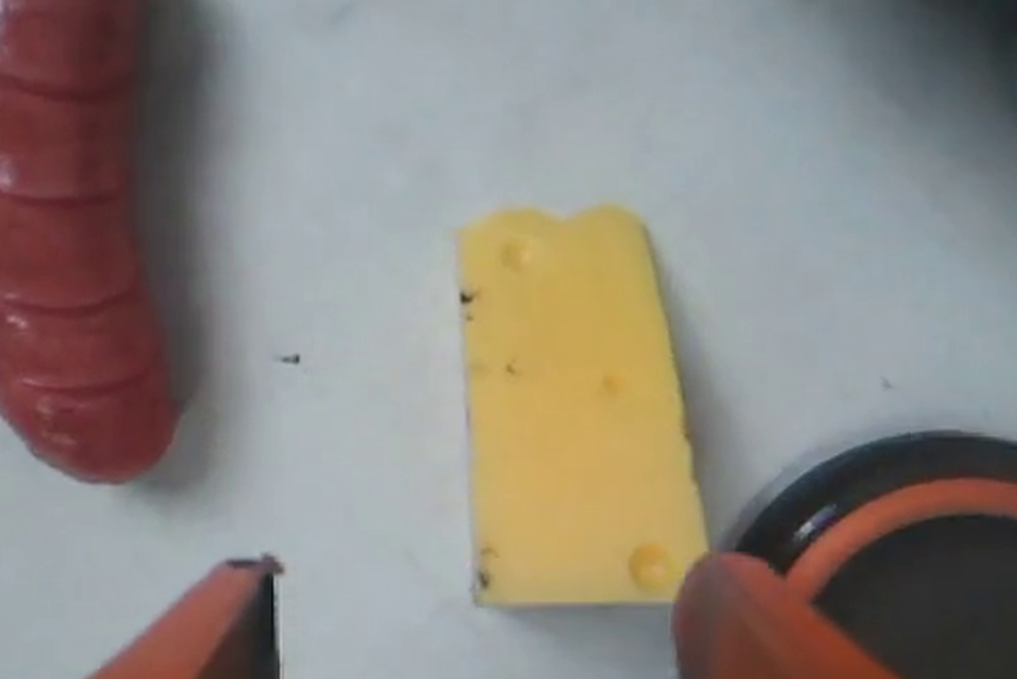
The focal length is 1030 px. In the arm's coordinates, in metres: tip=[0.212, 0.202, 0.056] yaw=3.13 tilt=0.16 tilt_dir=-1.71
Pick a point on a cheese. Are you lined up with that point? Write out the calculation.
Cheese: at (587, 504)
Spot straight below the gripper: (486, 543)
Offset right in the image ≈ 0.015 m
Offset up in the image ≈ 0.004 m
Image right, in the arm's axes = (cos(yaw), sin(yaw)) = (cos(3.13), sin(3.13)) = (-1.000, 0.012)
Image up, in the arm's axes = (-sin(yaw), cos(yaw)) = (-0.012, -1.000)
Move = offset right × image right + offset up × image up = 0.015 × (-1.000, 0.012) + 0.004 × (-0.012, -1.000) = (-0.015, -0.004) m
Target = tip + move = (0.212, 0.202) + (-0.015, -0.004) = (0.197, 0.198) m
Length of the move = √((-0.015)² + (-0.004)²) = 0.016 m
Lined up (within 0.02 m)? 0.016 < 0.02, so yes
